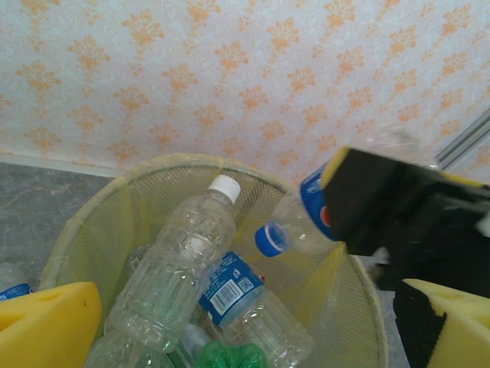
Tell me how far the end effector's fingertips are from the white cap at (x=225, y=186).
0.21 meters

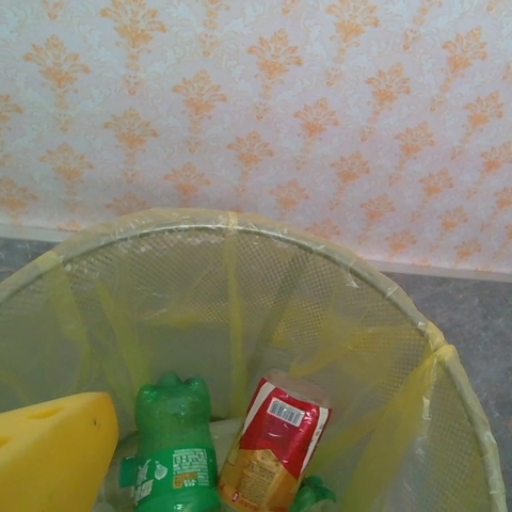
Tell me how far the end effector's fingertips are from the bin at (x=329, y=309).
0.20 meters

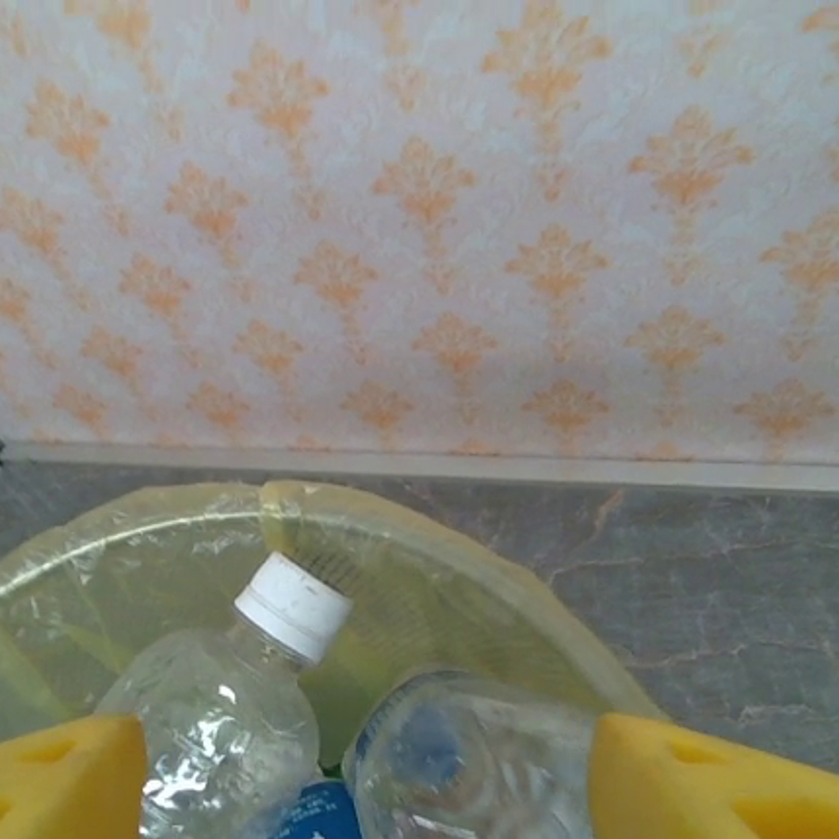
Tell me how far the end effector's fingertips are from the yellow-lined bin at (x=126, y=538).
0.17 meters

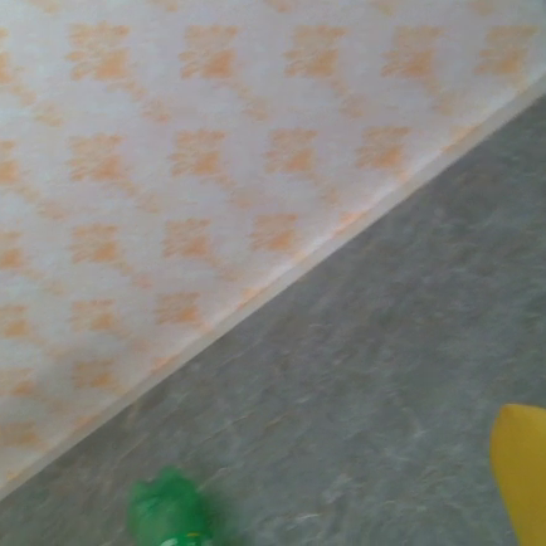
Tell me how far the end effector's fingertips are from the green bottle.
0.33 meters

